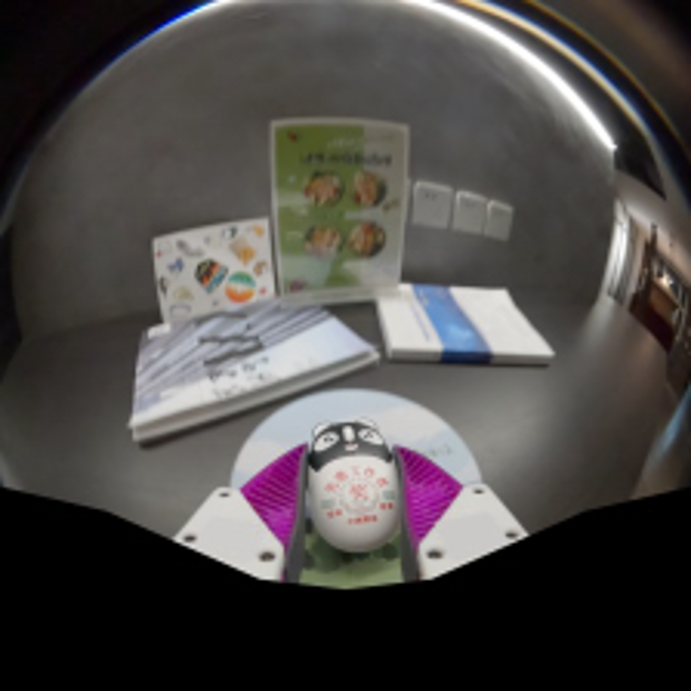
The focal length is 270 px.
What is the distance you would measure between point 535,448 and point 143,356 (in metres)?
0.515

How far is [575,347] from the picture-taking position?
1.402 feet

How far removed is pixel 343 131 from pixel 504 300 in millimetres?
446

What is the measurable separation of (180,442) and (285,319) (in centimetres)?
24.3

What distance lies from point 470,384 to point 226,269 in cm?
41.8

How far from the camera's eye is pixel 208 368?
0.972 feet

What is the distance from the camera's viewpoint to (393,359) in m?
0.358

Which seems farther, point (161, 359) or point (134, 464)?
point (161, 359)

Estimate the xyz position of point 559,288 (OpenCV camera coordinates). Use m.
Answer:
(0.778, -0.205, 0.731)

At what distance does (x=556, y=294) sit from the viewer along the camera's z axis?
723 mm

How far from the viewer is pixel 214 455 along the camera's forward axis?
8.46 inches

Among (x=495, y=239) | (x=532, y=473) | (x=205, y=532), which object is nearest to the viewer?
(x=205, y=532)

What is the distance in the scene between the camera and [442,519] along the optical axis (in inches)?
3.00

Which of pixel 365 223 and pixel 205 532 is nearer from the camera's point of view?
pixel 205 532

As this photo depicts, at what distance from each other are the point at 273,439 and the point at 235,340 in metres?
0.170

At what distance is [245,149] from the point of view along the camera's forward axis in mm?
343

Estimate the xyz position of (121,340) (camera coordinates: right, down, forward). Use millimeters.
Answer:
(-391, -7, 346)

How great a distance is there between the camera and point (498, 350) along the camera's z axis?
0.356 metres

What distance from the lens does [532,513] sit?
16.3cm

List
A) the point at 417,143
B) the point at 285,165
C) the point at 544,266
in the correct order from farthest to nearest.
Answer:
the point at 544,266, the point at 417,143, the point at 285,165

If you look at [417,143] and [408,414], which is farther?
[417,143]

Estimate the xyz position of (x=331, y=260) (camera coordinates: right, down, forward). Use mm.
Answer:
(-24, -137, 427)

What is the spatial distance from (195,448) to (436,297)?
1.489 ft
